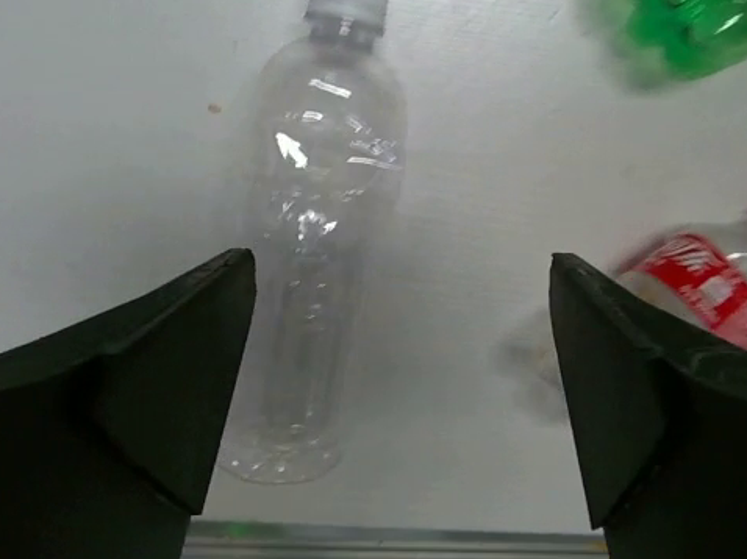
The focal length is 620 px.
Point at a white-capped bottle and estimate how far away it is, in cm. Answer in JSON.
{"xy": [330, 116], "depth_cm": 28.2}
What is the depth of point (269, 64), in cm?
27.5
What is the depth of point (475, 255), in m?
0.302
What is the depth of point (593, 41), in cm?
29.1
